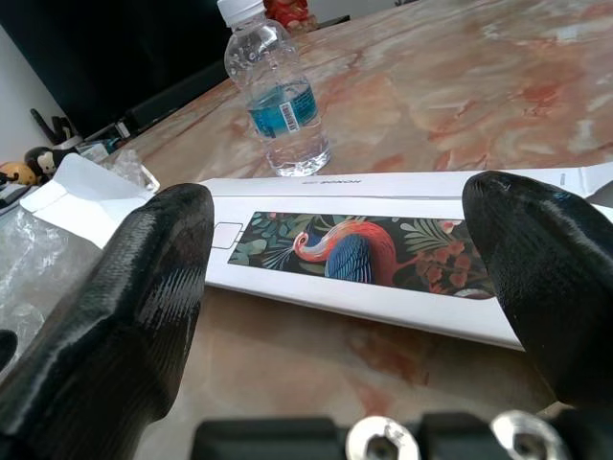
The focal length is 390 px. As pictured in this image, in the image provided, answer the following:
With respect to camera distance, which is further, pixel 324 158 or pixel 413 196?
pixel 324 158

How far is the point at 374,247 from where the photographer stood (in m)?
0.159

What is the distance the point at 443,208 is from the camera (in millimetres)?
161

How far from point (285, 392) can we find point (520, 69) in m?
0.306

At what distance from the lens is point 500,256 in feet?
0.276

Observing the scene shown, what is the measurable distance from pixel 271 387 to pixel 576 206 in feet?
0.417

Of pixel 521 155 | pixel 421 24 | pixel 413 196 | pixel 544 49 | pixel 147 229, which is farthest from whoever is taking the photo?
pixel 421 24

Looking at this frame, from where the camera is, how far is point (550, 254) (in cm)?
6.6

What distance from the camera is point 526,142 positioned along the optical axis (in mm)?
224

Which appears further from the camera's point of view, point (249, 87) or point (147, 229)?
point (249, 87)

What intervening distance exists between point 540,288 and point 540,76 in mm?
283

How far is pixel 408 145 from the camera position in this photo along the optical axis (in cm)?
27.0

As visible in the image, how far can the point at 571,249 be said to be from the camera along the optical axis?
0.204 feet

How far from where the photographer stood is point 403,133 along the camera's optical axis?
28.8 centimetres

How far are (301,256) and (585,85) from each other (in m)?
0.228

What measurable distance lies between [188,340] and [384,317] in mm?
76

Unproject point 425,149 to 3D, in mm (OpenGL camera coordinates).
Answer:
(80, 50, -258)

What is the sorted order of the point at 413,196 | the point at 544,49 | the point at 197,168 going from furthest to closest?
the point at 197,168, the point at 544,49, the point at 413,196

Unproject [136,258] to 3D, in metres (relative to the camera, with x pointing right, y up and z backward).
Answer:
(-0.027, -0.005, -0.062)

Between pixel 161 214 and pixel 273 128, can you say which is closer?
pixel 161 214

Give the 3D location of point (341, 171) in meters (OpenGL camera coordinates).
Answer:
(0.025, 0.037, -0.275)

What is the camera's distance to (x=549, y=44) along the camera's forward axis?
13.01 inches

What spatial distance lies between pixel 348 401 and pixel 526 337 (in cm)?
7.9
